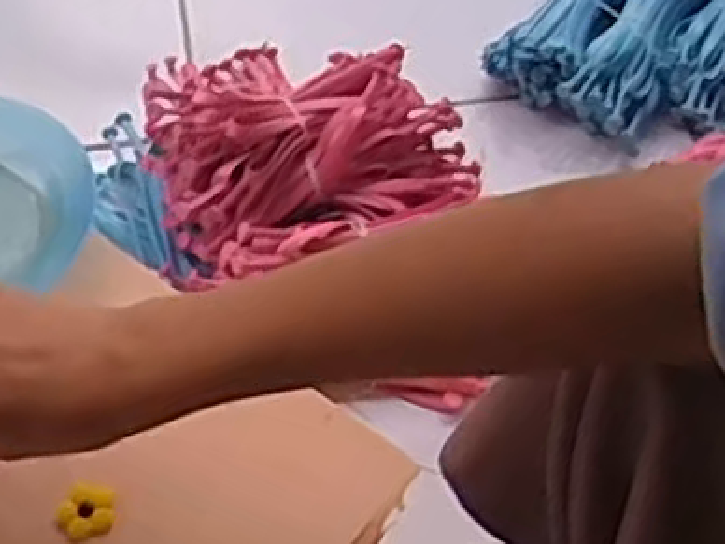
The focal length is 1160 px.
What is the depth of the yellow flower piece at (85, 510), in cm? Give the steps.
Opposite edges: (55, 515), (116, 515)
Actual size: about 2.6 cm
Size in pixels = 116 - 55 = 61 px
Distance from the camera = focal length * actual size / size in pixels = 1160 * 2.6 / 61 = 49.4 cm
